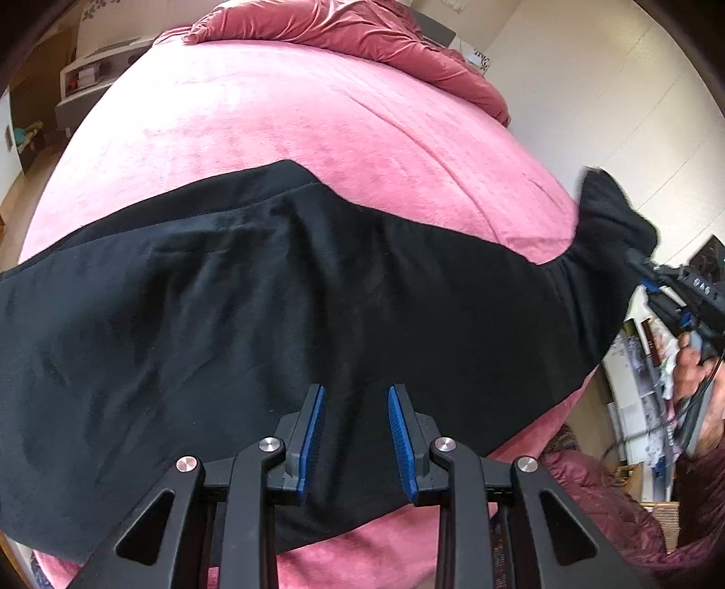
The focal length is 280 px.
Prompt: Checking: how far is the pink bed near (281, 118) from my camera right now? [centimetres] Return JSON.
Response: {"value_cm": 27.4}

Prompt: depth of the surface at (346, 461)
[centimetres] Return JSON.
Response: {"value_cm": 13.8}

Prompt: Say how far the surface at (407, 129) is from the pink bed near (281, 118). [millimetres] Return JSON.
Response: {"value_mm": 218}

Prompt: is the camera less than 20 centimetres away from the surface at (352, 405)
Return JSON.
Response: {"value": true}

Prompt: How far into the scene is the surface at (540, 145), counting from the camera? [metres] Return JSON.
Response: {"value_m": 1.380}

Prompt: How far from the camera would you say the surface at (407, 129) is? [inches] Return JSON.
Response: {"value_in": 15.1}

